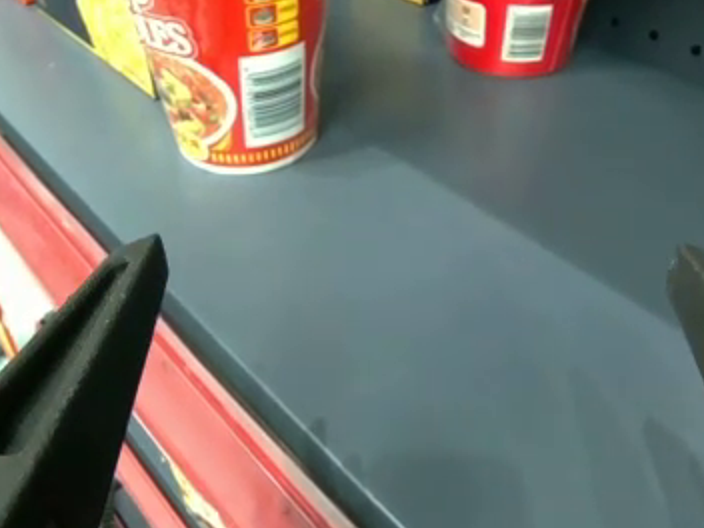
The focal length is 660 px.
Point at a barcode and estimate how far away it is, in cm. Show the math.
Position in the image: (273, 81)
Opposite edges: (242, 98), (302, 94)
Apparent size = sqrt((302 - 242)**2 + (98 - 94)**2) = 60 px
True size ~ 2.3 cm
Depth = focal length * true size / apparent size = 660 * 2.3 / 60 = 25.3 cm
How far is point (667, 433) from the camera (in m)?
0.175
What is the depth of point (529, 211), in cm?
24.2
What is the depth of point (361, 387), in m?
0.191
